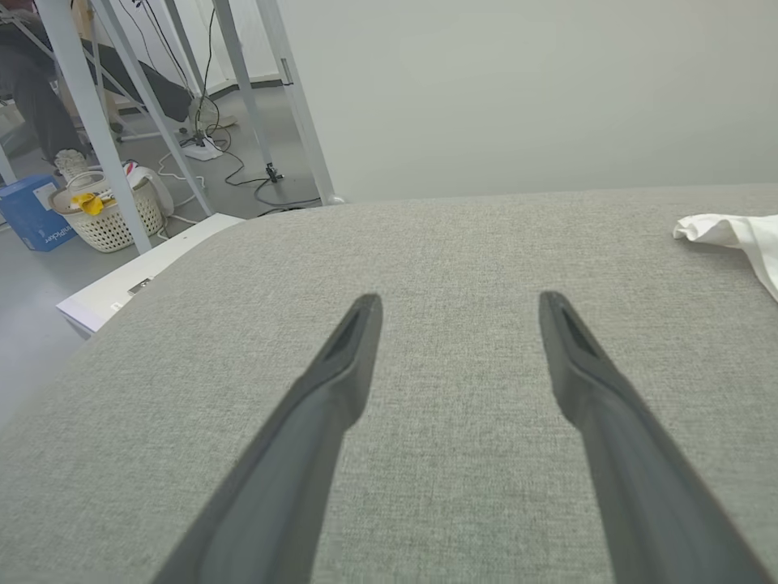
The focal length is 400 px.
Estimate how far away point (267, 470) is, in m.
0.062
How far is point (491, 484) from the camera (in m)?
0.145
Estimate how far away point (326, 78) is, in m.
0.506
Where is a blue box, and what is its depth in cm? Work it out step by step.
Location: (29, 213)
Edge pixels: (18, 180), (53, 249)
Apparent size = sqrt((53 - 18)^2 + (249 - 180)^2) = 77 px
Real size: about 21.5 cm
Distance from the camera = focal length * real size / apparent size = 400 * 21.5 / 77 = 111.7 cm
